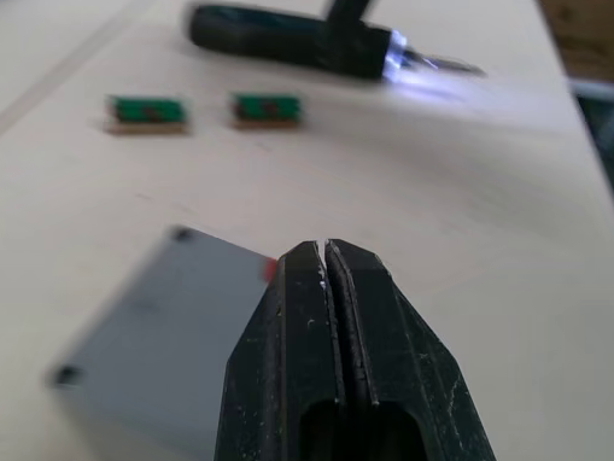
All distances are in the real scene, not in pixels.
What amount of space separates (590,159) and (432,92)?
0.123m

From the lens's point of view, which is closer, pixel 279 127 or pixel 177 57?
pixel 279 127

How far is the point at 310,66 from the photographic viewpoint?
1.263 feet

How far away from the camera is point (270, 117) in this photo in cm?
31.7

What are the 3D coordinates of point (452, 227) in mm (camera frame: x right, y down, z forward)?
(82, -2, 274)

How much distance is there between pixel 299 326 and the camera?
0.220 feet

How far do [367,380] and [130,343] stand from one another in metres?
0.099

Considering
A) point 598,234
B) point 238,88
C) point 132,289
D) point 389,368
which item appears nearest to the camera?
point 389,368

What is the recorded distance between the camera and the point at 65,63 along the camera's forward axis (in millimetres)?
364

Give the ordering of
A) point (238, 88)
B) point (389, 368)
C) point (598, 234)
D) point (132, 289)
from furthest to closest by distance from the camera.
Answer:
point (238, 88) → point (598, 234) → point (132, 289) → point (389, 368)

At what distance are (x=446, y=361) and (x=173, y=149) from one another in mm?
264

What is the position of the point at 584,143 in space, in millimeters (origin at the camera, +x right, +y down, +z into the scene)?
(204, -64, 357)

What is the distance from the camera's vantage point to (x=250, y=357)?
6.7cm

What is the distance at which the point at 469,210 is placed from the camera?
0.286 m

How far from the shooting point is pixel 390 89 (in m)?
0.379

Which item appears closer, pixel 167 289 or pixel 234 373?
pixel 234 373

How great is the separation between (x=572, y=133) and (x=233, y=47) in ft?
0.879

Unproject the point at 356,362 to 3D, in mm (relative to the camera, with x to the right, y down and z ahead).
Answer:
(6, 17, 63)

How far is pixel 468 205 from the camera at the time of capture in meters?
0.289

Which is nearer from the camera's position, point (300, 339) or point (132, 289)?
point (300, 339)

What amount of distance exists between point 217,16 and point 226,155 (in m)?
0.143

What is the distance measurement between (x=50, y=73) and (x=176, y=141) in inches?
5.54

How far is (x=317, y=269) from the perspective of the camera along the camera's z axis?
79mm
